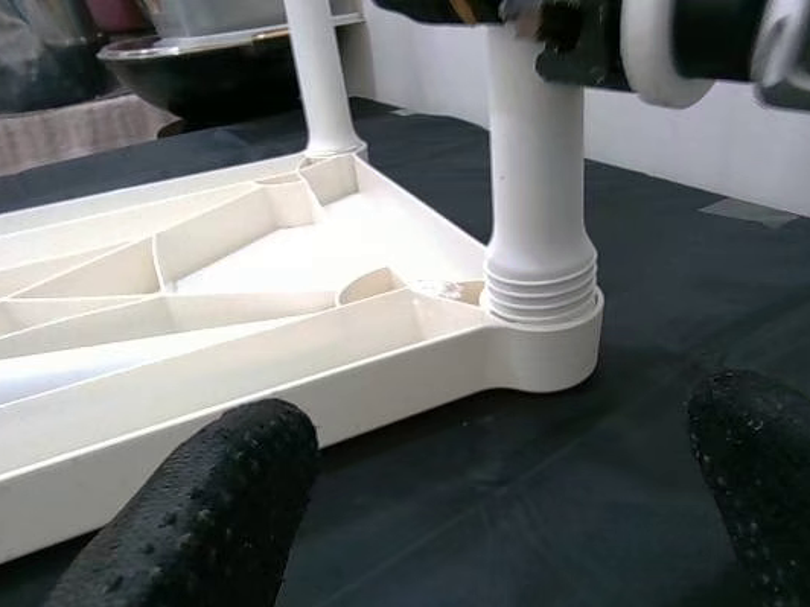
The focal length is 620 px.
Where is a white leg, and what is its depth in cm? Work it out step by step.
Position in the image: (541, 262)
Opposite edges: (540, 324), (544, 82)
Span in the image = √((544 − 540)² + (324 − 82)²) = 242 px
Physical span ≈ 9.7 cm
Depth = focal length × physical span ÷ span in the image = 620 × 9.7 ÷ 242 = 24.9 cm
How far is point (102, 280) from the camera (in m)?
0.367
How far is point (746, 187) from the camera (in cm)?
49.2
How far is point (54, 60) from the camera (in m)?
0.970
